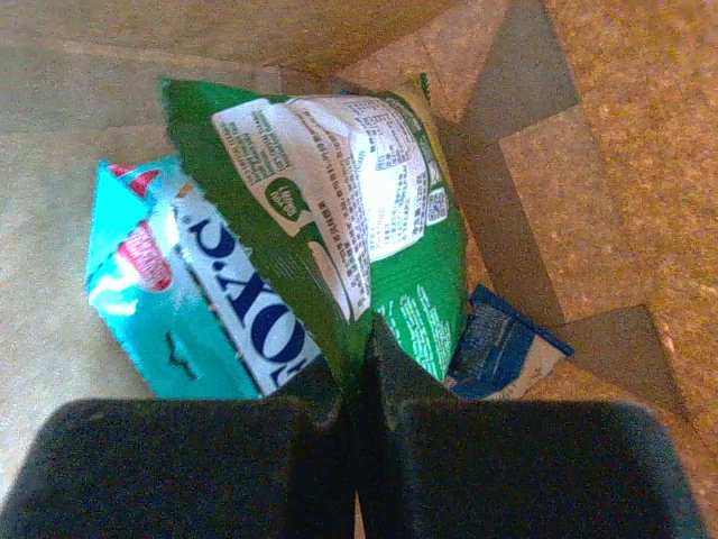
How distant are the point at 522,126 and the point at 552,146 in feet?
0.058

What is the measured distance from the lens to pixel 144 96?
17.1 centimetres

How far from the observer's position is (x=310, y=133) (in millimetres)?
107

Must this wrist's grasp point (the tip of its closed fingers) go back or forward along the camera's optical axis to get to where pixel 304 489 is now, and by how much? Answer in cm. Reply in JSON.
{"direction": "back", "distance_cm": 10.9}

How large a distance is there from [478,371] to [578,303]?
0.066m

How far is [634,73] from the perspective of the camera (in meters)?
0.182

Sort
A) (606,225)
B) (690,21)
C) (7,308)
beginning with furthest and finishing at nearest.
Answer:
1. (606,225)
2. (690,21)
3. (7,308)

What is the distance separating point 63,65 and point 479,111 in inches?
6.93

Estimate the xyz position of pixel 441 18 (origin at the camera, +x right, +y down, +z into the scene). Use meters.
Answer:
(0.036, -0.124, 0.211)

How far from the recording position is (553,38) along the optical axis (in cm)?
19.8

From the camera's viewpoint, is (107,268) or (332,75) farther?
(332,75)

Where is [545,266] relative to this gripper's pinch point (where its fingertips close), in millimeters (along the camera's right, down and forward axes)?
(96, -20, 84)

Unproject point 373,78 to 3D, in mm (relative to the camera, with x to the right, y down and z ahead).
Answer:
(4, -106, 236)

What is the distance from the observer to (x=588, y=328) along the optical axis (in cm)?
23.6

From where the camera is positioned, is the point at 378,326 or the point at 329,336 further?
the point at 378,326

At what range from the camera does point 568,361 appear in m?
0.247

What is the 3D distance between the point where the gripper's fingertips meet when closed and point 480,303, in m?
0.109

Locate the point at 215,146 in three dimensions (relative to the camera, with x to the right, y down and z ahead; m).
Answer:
(-0.031, -0.026, 0.090)

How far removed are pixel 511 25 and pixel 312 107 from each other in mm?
137

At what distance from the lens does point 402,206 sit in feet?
0.458

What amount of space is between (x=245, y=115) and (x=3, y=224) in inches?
3.64

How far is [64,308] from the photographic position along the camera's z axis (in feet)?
0.447

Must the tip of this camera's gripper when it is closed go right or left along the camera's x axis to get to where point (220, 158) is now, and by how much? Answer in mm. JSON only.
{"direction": "left", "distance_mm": 29}

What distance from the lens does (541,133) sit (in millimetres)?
212

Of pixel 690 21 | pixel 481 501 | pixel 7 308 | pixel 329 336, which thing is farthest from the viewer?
pixel 690 21

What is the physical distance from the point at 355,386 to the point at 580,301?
186 millimetres

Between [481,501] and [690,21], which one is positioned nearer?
[481,501]
